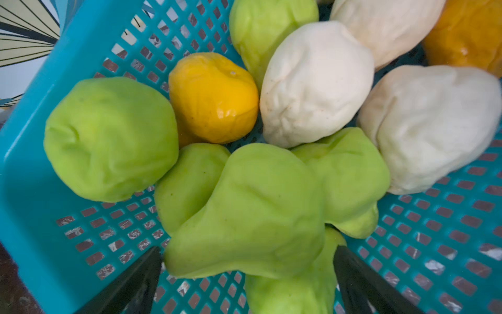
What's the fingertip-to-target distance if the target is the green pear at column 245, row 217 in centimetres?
About 2.9cm

